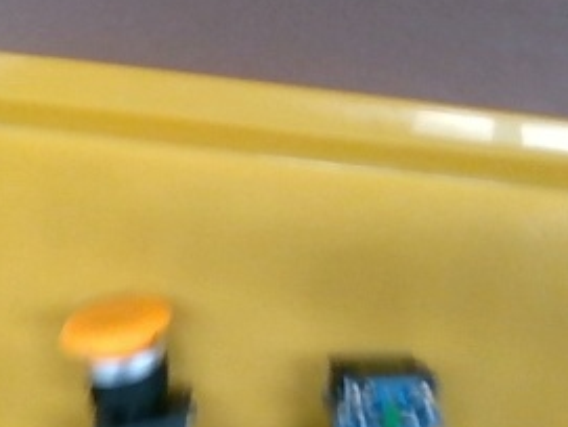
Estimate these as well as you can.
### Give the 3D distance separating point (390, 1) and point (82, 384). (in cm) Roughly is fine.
18 cm

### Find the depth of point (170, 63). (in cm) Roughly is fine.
29 cm

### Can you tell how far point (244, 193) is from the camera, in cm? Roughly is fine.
30 cm

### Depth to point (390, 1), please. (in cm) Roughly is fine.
30 cm

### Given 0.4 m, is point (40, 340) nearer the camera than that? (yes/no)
Yes

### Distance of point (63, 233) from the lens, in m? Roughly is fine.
0.29 m

